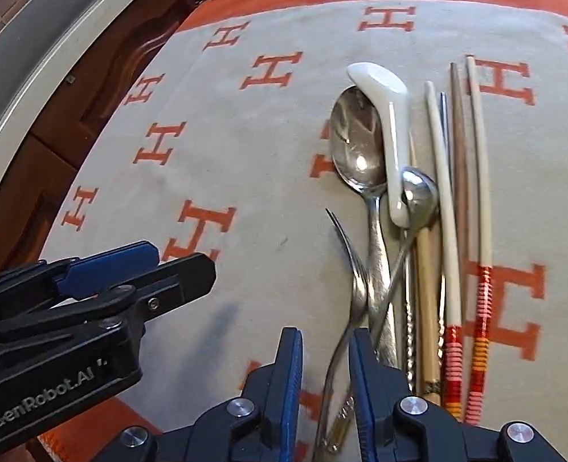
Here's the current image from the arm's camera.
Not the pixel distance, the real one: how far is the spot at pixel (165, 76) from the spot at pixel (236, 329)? About 298 mm
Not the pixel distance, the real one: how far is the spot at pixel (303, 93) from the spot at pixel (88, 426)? About 288 mm
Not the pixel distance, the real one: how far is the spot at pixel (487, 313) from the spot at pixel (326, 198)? About 105 mm
